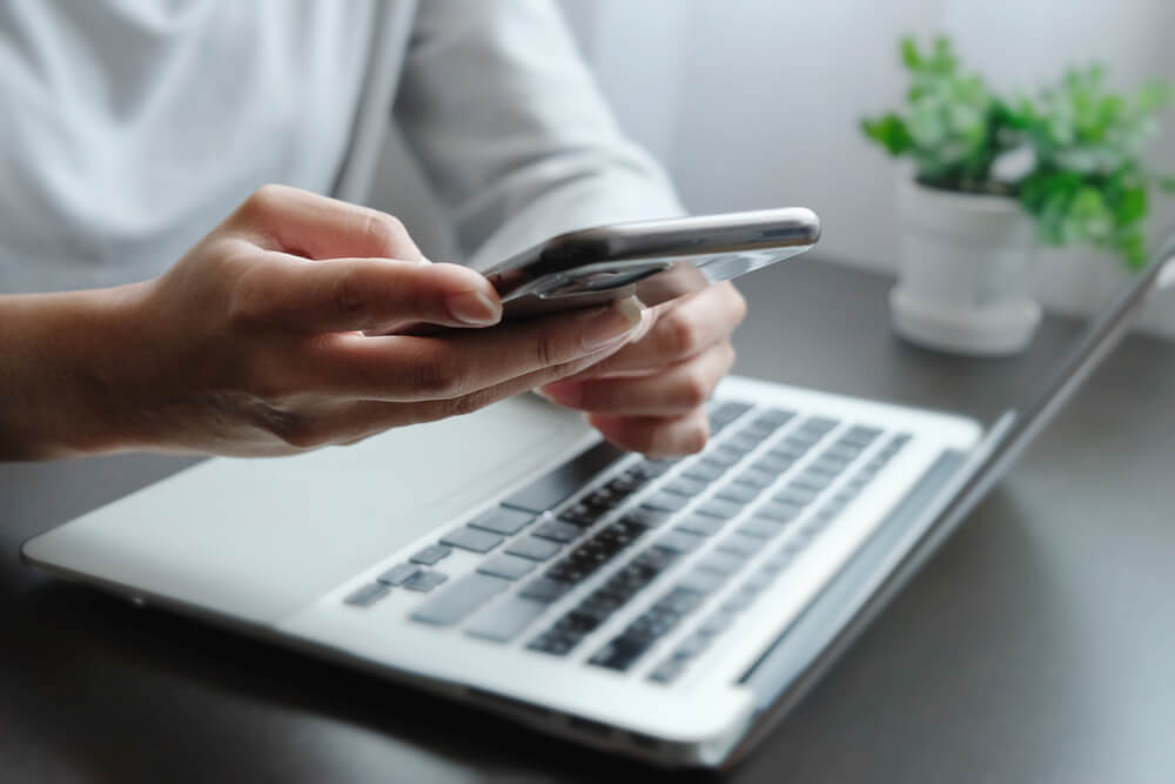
For this photo, is the smartphone at (648, 259) or the white ceramic pot at (965, 272) closer to the camera?
the smartphone
Given 40 cm, is the spot at pixel (56, 15) nearer the camera than that? (Y/N)
N
Which is farther out, the spot at pixel (136, 193) or the laptop keyboard at (645, 538)?
the spot at pixel (136, 193)
If I'm looking through this camera, how far away is the spot at pixel (34, 96)?
84.5 cm
Checking: how far is the spot at pixel (17, 353) from my camera right now?
61.3 cm
